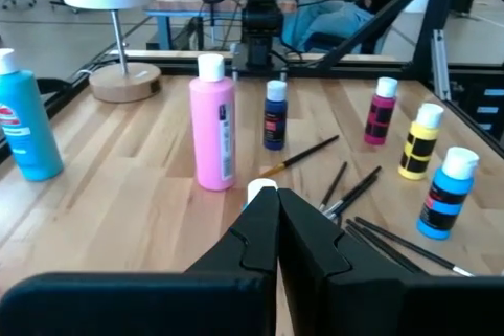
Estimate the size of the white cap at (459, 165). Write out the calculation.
True size ≈ 3.0 cm
Opposite edges: (455, 178), (465, 149)
Apparent size = √((465 − 455)² + (178 − 149)²) = 31 px
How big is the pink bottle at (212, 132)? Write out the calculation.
True size ≈ 16.3 cm
Opposite edges: (212, 53), (212, 189)
Apparent size = 189 − 53 = 136 px
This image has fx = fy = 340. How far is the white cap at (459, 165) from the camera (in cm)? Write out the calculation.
Depth = focal length × true size / apparent size = 340 × 3.0 / 31 = 32.9 cm
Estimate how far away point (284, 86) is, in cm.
46.3
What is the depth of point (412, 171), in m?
0.439
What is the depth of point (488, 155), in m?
0.497
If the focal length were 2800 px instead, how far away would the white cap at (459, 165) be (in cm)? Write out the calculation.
Depth = focal length × true size / apparent size = 2800 × 3.0 / 31 = 271.0 cm
